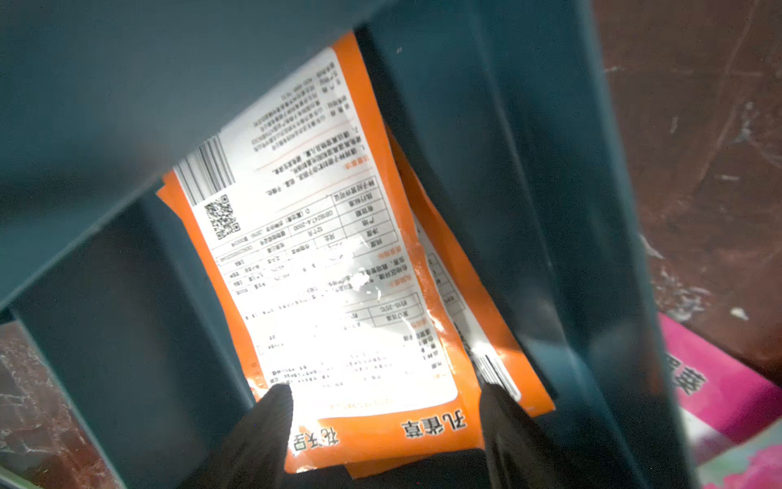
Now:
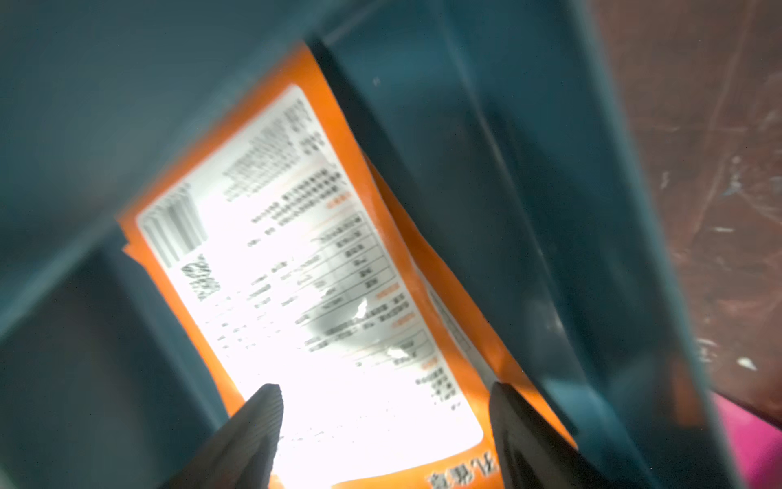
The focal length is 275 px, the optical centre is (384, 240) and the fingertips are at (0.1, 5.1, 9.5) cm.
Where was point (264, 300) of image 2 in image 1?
[277, 245]
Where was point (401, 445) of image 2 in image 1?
[387, 391]
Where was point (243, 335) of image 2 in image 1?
[254, 274]
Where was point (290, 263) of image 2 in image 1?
[304, 215]
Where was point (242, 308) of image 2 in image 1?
[256, 250]
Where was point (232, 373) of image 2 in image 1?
[240, 308]
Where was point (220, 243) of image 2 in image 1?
[243, 188]
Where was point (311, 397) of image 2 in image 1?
[309, 336]
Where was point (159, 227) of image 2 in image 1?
[190, 165]
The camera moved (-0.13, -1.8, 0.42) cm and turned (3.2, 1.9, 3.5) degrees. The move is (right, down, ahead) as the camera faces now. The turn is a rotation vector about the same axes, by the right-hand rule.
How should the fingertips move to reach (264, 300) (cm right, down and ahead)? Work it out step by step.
Same point in image 1: (277, 245)
Lens distortion: small, but non-square pixels can throw off triangulation
Depth: about 11.5 cm
Right of the camera: about -5.0 cm
Down from the camera: about 2.3 cm
Offset = (right, down, depth) - fingertips = (-5.0, 2.3, 11.5) - (0.1, 5.1, 9.5) = (-5.1, -2.8, 2.0) cm
Between the fingers? no
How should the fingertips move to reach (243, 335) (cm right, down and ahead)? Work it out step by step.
Same point in image 1: (254, 274)
Lens distortion: small, but non-square pixels can throw off triangulation
Depth: about 12.1 cm
Right of the camera: about -6.2 cm
Down from the camera: about 3.9 cm
Offset = (right, down, depth) - fingertips = (-6.2, 3.9, 12.1) - (0.1, 5.1, 9.5) = (-6.3, -1.2, 2.6) cm
Between the fingers? no
